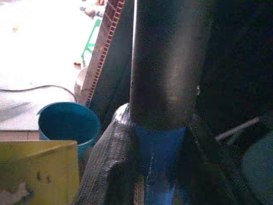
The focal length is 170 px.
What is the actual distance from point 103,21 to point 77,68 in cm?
76.7

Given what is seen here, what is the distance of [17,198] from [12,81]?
898 millimetres

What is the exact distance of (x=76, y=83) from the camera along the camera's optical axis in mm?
1228

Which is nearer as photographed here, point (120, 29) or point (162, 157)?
point (162, 157)

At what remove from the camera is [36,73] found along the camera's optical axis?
123.0 centimetres

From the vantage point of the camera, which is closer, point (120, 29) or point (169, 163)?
point (169, 163)

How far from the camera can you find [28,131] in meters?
0.89

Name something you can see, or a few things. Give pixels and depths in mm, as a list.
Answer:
- blue broom handle (159, 150): 67 mm

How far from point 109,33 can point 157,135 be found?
2.402 feet

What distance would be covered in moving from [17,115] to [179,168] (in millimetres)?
1088

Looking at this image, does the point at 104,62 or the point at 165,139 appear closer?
the point at 165,139

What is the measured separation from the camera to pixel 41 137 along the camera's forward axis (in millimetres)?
693

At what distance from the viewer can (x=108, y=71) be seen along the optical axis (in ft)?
2.70

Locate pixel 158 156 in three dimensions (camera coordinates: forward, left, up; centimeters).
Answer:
(6.9, -0.9, -2.3)

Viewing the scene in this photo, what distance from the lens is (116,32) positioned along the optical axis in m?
0.71

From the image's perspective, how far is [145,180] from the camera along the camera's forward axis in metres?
0.08

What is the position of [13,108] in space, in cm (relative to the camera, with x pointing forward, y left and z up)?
(95.0, 68.4, -4.8)

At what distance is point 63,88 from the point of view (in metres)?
1.23
